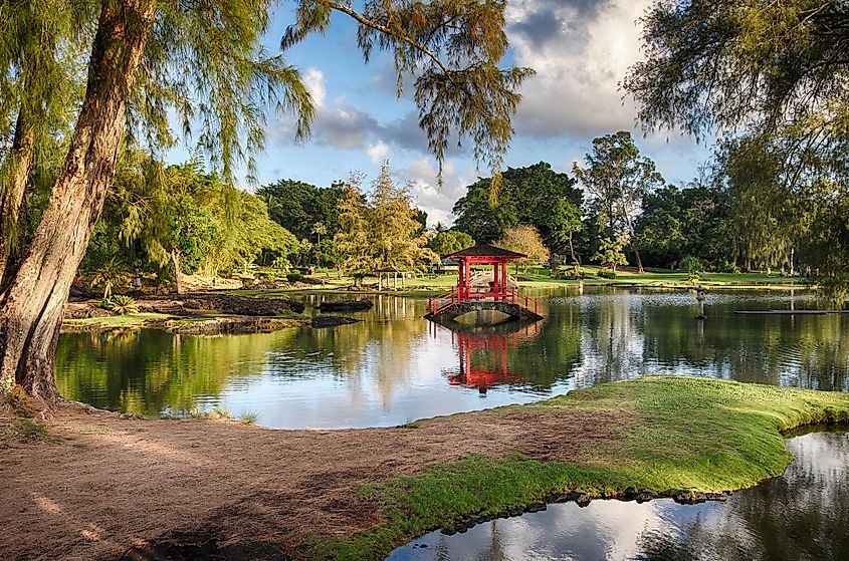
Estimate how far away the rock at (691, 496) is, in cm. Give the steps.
Endpoints: (672, 497), (706, 496)
True size ≈ 33.9 cm
Size in pixels = √((706 − 672)² + (497 − 496)²) = 34 px
Focal length ≈ 640 px
Depth = focal length × true size ÷ size in pixels = 640 × 33.9 ÷ 34 = 638.1 cm
